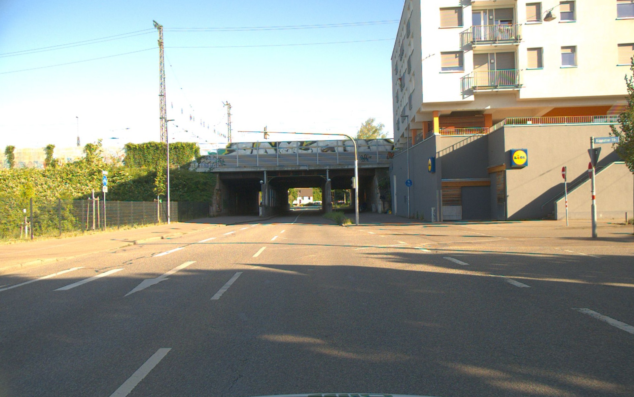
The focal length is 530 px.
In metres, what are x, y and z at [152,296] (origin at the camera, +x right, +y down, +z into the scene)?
(-2.88, 1.64, 9.07)

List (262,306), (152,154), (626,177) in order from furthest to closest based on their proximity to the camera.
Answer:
(152,154), (626,177), (262,306)

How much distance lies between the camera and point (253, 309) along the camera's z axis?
25.2 feet

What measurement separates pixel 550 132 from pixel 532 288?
85.3 feet

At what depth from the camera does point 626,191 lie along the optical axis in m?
30.7

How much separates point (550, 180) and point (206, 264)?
1001 inches

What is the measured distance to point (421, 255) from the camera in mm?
14373

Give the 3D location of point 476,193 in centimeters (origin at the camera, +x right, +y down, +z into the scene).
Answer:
(1059, -9, 3656)

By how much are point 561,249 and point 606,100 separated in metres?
24.0

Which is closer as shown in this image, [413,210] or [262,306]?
[262,306]

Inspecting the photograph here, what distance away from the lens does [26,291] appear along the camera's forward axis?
10825mm

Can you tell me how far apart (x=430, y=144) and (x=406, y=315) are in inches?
1237

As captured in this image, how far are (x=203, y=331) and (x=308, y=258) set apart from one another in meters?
7.62

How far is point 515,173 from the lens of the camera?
1247 inches

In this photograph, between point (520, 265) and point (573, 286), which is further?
point (520, 265)

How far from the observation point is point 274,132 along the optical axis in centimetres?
3632

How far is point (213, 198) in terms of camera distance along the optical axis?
6261 centimetres

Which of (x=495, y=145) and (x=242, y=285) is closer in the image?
(x=242, y=285)

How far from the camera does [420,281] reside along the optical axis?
32.8ft

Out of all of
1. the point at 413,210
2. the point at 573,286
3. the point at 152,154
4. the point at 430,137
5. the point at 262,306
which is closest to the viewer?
the point at 262,306

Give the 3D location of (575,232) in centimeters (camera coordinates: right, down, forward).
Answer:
(1089, 152, 2291)

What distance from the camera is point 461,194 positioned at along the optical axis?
36.6 m

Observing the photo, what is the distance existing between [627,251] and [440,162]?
21.4 m
